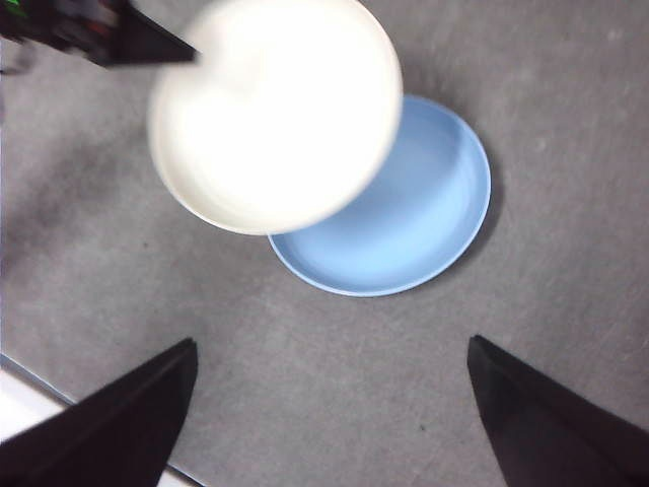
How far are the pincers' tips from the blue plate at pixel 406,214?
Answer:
Looks like 29.3 cm.
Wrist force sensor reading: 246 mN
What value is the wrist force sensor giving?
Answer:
246 mN
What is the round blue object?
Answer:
A plate or shallow dish
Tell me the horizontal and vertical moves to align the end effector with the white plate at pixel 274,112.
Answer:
Adjust 4.7 cm left and 3.7 cm up.
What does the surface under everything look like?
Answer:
Dark grey and speckled or worn
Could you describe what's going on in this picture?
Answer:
A white plate is held up at the upper left, partly covering a blue plate that rests on a dark grey surface. A dark object with a bit of green reaches in from the top left corner, and two dark gripper fingers show at the bottom.
